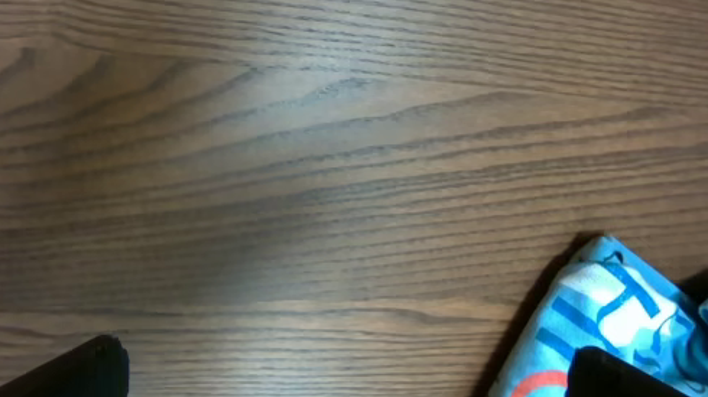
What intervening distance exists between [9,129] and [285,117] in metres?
0.120

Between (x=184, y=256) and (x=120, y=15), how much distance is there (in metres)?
0.114

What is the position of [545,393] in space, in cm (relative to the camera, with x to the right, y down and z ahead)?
(10.9, 11.1, 26.6)

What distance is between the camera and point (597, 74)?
0.868 ft

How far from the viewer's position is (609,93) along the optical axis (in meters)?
0.269

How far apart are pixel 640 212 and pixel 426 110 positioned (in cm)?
16.0

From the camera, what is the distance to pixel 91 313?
227 millimetres

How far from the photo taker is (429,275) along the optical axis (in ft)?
0.876

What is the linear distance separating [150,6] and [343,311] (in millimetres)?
177

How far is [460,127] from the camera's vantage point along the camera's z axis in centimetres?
25.2

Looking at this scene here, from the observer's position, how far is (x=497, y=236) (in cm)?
27.2

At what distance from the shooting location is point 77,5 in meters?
0.198

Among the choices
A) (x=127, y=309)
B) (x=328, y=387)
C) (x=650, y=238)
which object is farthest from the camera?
(x=650, y=238)

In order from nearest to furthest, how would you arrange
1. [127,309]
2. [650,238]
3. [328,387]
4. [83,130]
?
[83,130], [127,309], [328,387], [650,238]

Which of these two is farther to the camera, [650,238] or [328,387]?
[650,238]

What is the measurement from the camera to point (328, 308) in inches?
10.11

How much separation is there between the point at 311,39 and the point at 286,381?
183mm

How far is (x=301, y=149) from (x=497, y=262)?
0.134m

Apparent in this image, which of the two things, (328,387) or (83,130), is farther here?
(328,387)

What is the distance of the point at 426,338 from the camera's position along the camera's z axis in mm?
276

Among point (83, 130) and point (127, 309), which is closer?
point (83, 130)

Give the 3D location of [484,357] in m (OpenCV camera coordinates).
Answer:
(0.081, 0.098, 0.289)

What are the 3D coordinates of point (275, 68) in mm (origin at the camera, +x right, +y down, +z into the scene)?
(-37, -62, 223)
